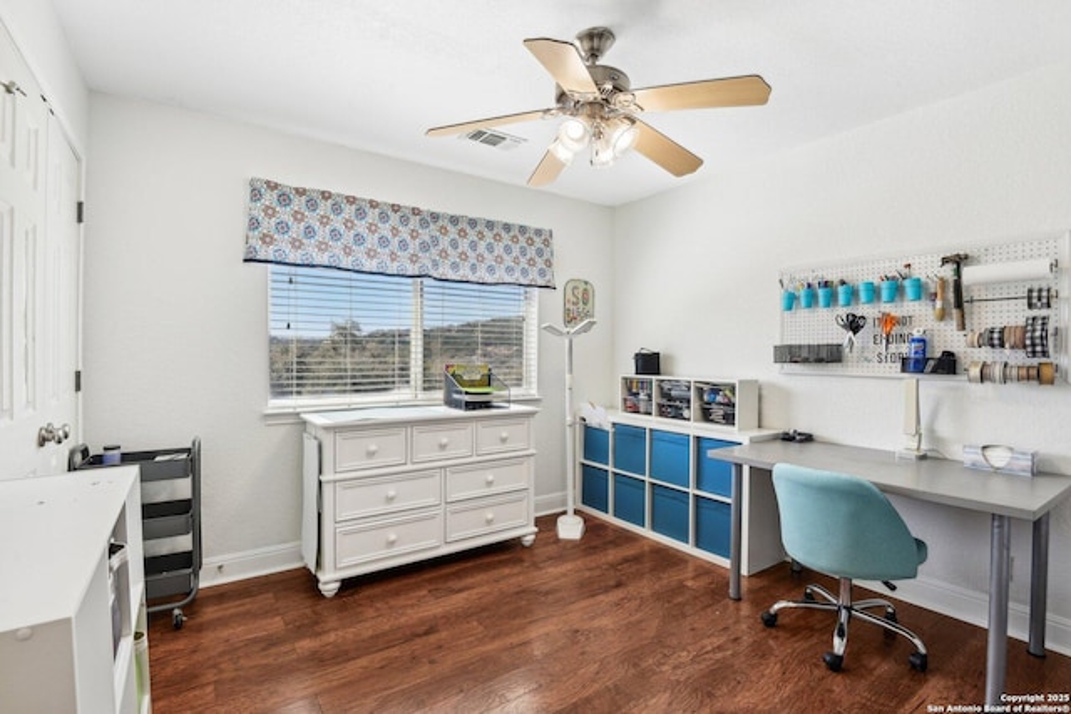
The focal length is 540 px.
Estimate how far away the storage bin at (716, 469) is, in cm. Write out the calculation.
Endpoints: (717, 439), (717, 495)
True span ≈ 34.5 cm
Span in the image = 495 - 439 = 56 px
Distance from the camera = focal length × true span / span in the image = 540 × 34.5 / 56 = 332.7 cm
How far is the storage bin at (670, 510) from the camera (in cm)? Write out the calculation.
Endpoints: (670, 488), (670, 538)
True span ≈ 33.2 cm
Span in the image = 538 - 488 = 50 px
Distance from the camera = focal length × true span / span in the image = 540 × 33.2 / 50 = 358.6 cm
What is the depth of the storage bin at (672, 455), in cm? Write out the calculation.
Endpoints: (669, 432), (669, 483)
True span ≈ 33.7 cm
Span in the image = 483 - 432 = 51 px
Distance from the camera = focal length × true span / span in the image = 540 × 33.7 / 51 = 356.8 cm
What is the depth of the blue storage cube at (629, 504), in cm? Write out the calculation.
Endpoints: (630, 476), (630, 523)
True span ≈ 33.3 cm
Span in the image = 523 - 476 = 47 px
Distance from the camera = focal length × true span / span in the image = 540 × 33.3 / 47 = 382.6 cm
